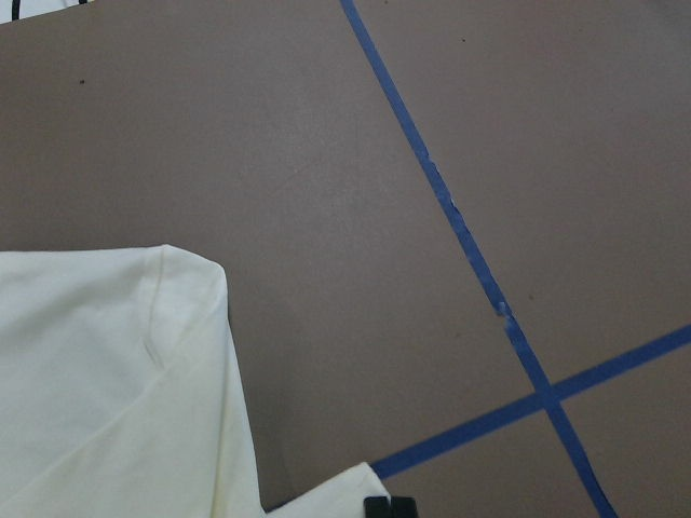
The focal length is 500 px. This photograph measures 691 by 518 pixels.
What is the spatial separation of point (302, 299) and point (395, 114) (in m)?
0.158

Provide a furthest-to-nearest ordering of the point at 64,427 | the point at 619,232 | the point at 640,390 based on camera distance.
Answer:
the point at 619,232, the point at 640,390, the point at 64,427

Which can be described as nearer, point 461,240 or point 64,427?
point 64,427

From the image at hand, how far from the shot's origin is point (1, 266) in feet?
1.013

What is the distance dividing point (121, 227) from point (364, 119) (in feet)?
0.605

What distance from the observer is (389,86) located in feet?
1.248

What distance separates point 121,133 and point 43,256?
101 mm

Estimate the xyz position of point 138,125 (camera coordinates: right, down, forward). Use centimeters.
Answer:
(-14.8, -9.4, 35.6)

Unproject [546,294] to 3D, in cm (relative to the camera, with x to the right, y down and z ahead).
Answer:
(12.8, 2.4, 32.1)

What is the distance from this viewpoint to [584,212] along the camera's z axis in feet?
1.133

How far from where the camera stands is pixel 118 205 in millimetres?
330

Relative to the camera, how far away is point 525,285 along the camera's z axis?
32.2cm

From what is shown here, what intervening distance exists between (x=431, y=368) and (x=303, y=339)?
0.258 feet

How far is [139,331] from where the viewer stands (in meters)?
0.289

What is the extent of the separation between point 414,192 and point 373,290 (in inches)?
3.08

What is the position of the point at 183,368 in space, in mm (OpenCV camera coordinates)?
(-93, 63, 282)

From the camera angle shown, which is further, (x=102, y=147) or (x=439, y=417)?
(x=102, y=147)

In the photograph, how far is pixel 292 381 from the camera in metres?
0.293

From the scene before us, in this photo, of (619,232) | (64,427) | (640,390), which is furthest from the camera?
(619,232)

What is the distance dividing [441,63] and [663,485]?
32.0cm

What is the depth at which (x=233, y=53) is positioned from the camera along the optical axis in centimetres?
38.6

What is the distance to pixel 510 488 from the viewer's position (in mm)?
275

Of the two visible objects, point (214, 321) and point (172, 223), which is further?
point (172, 223)
